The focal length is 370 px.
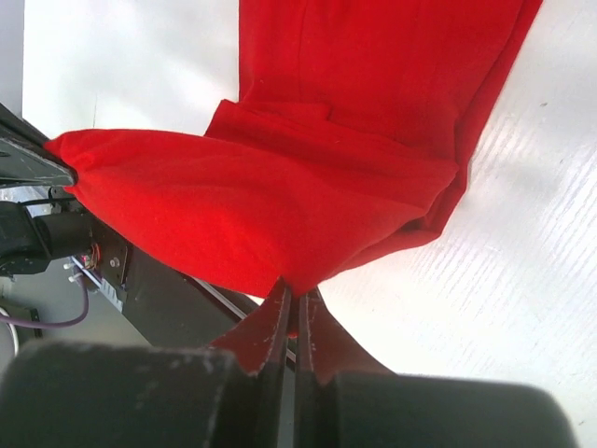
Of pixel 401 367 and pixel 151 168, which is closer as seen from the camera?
pixel 151 168

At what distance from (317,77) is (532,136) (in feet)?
0.533

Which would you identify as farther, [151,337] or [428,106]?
[151,337]

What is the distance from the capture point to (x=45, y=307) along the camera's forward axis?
68.2cm

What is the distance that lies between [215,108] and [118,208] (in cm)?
18.8

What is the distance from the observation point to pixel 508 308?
0.852 feet

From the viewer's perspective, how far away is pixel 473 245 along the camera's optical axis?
26.3 cm

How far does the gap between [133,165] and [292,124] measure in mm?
146

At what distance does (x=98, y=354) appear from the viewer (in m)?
0.037

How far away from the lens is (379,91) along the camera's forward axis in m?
0.274

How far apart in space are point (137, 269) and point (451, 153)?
40.9cm

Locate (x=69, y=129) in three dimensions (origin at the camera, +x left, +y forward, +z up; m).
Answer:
(0.317, 0.496, 0.138)

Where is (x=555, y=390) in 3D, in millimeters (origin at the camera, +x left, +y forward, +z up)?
(-182, 257, -115)

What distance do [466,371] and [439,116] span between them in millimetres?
198

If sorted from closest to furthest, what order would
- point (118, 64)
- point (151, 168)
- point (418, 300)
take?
point (151, 168), point (418, 300), point (118, 64)

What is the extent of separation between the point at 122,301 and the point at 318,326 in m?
0.504

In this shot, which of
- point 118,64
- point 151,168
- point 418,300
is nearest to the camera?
point 151,168

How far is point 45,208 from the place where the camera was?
0.557 m

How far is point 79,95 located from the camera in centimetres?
46.6

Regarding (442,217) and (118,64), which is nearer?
(442,217)

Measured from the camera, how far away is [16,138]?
0.211 meters

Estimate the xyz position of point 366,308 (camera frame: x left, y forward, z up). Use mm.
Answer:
(-59, 321, -70)

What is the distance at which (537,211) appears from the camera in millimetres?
237
